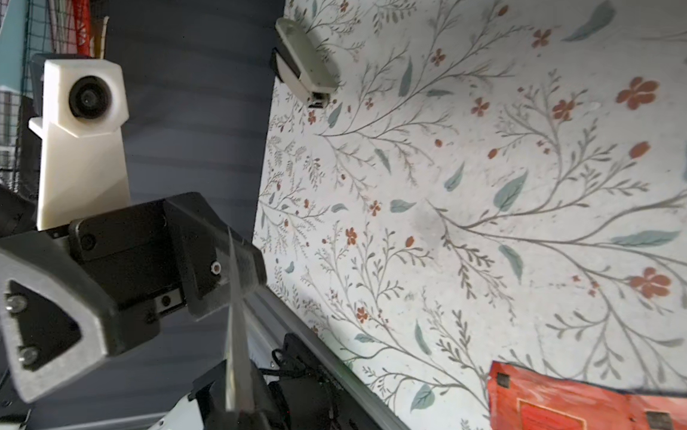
Q: Work out how far point <80, 11> is from the camera's viewpoint.
Options: 13.9 inches | 7.2 inches | 27.0 inches
A: 13.9 inches
Q: Give me the depth of point <78, 159>.
Options: 9.8 inches | 6.9 inches | 14.0 inches
A: 6.9 inches
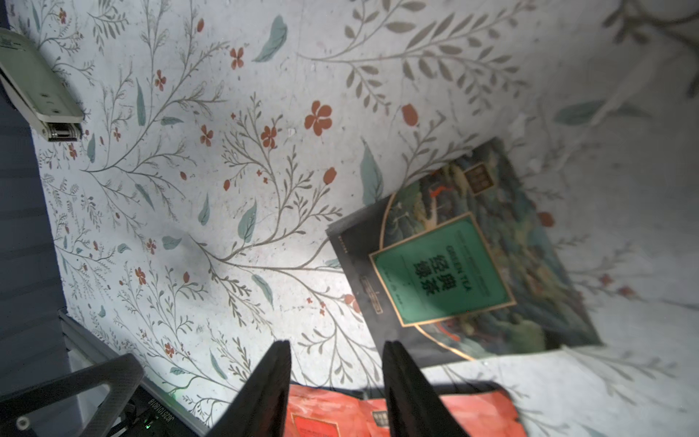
Q: Work out how far point <177, 50> is from the camera's viewpoint.
Options: 4.1 inches | 6.8 inches
A: 6.8 inches
Q: Give me the depth of point <238, 310>.
Options: 7.5 inches | 12.6 inches
A: 7.5 inches
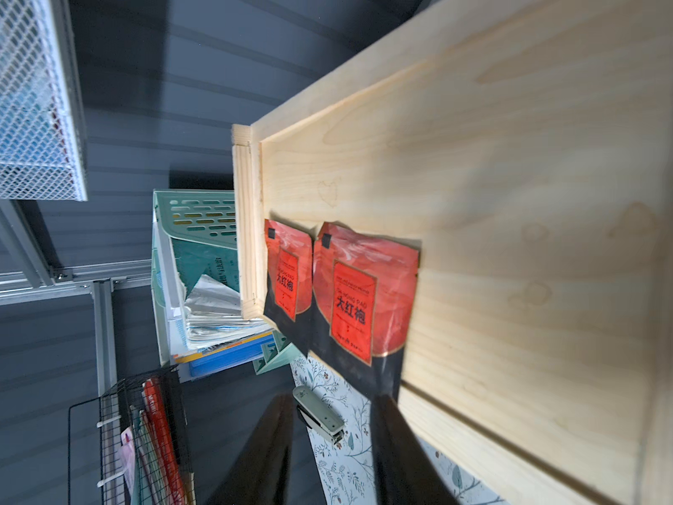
Q: Work out how far point <452, 423> is from the camera's viewpoint.
Options: 2.9 inches | 5.0 inches
A: 5.0 inches
Q: Give me the depth of point <245, 380>.
Options: 27.7 inches | 113.7 inches | 71.1 inches | 44.4 inches
A: 27.7 inches
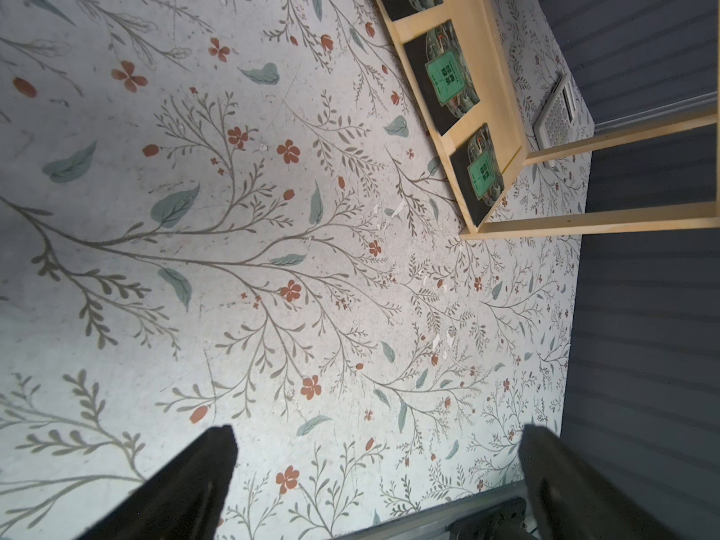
Q: Work out how far point <515, 271> is from the camera's viewpoint.
Options: 17.7 inches | 11.4 inches
A: 17.7 inches
Q: Give me the depth of point <400, 99>.
Options: 11.6 inches | 20.6 inches
A: 11.6 inches
